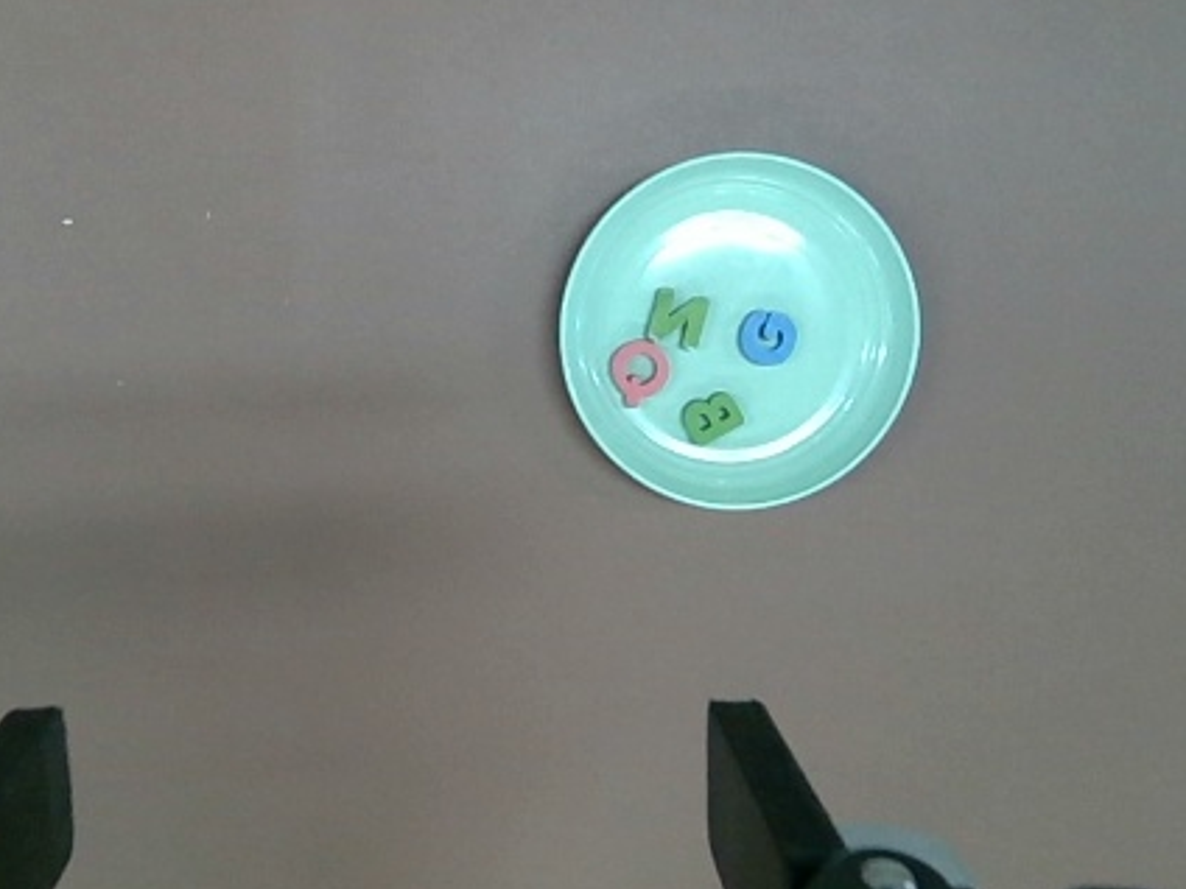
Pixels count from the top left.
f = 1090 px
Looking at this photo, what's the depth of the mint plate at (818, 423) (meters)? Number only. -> 0.616
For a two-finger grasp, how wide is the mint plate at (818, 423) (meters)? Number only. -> 0.200
